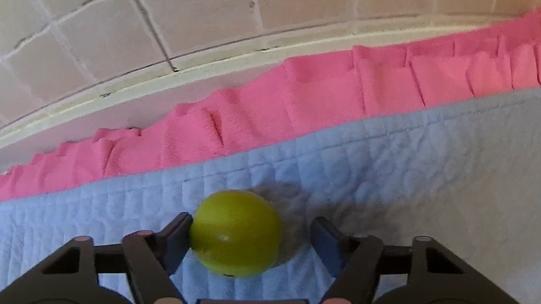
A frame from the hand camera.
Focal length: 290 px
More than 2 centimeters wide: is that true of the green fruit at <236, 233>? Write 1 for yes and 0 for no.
1
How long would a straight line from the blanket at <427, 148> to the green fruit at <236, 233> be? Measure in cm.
12.7
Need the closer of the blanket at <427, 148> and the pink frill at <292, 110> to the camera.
blanket
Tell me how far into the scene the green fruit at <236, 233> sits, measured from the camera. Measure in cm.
12.5
